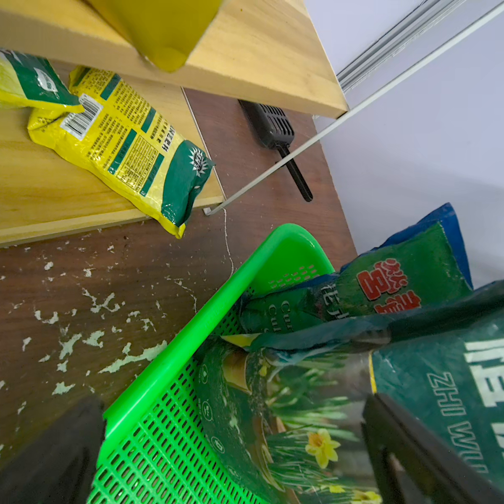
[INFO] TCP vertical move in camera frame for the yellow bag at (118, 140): up
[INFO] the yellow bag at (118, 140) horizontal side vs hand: left
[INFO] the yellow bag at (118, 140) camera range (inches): 10.0
